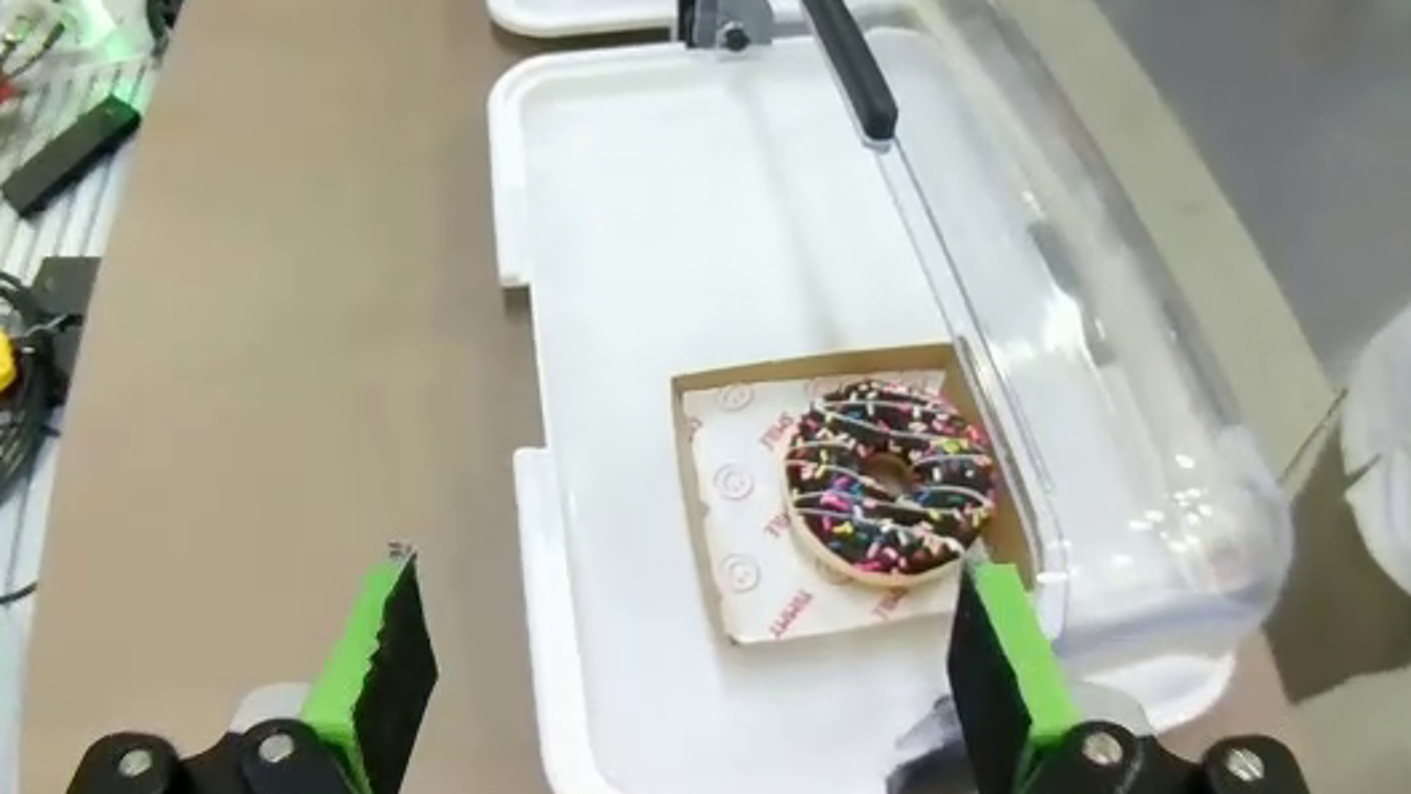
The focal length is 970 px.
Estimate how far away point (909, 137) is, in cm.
31.3
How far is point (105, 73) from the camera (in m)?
0.87
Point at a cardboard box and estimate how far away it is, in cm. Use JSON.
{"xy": [765, 589], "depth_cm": 40.2}
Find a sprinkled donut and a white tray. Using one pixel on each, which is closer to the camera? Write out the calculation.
Sprinkled donut: at (891, 471), depth: about 40.2 cm
White tray: at (682, 191), depth: about 54.7 cm
Comparison: 40.2 < 54.7
Closer: sprinkled donut
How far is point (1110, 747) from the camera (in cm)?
8.8
